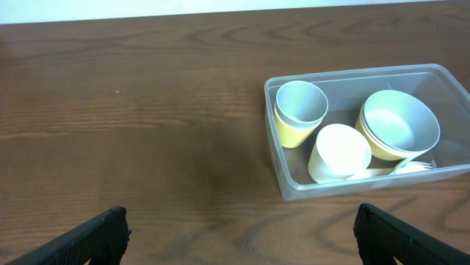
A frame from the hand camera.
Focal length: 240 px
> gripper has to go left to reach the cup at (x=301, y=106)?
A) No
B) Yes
A
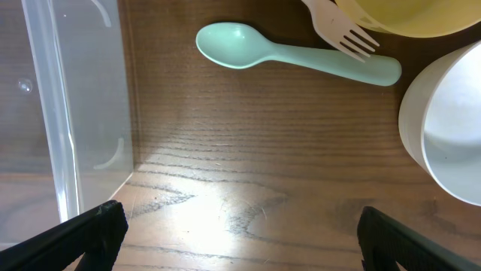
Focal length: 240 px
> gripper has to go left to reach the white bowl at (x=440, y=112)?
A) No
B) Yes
A
